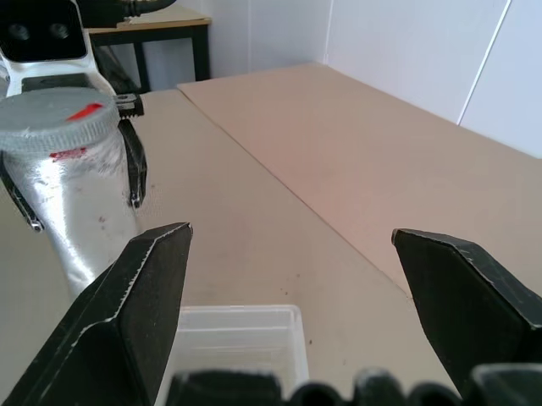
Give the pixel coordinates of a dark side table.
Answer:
(162, 33)

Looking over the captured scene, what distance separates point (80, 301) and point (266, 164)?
44.7cm

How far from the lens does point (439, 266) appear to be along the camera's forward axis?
8.0 cm

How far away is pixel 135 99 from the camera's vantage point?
0.192 metres

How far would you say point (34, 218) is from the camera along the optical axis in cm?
14.4

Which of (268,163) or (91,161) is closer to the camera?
(91,161)

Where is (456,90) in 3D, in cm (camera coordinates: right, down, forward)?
(35.6, -21.4, 63.6)

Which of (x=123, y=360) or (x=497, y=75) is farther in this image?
(x=497, y=75)

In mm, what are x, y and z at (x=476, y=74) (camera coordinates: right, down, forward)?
(371, -231, 601)

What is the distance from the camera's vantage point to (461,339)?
73 mm

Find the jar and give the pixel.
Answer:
(71, 203)

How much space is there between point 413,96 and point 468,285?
74.2 centimetres

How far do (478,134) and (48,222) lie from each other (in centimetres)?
69.3

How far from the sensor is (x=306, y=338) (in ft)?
0.894

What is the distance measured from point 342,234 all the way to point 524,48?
45.2 cm

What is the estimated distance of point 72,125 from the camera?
4.82 inches

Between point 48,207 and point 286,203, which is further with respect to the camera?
point 286,203

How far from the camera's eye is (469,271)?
7.0cm

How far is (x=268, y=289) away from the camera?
315mm

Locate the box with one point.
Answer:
(233, 339)
